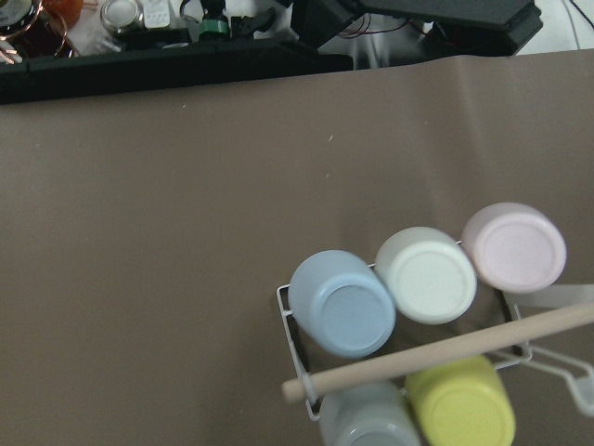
Question: check: width of the pale mint-cream cup at column 427, row 275 < 3cm? True or false?
Answer: False.

Question: Need depth of the pale mint-cream cup at column 427, row 275 from the camera.
Answer: Maybe 29.0cm.

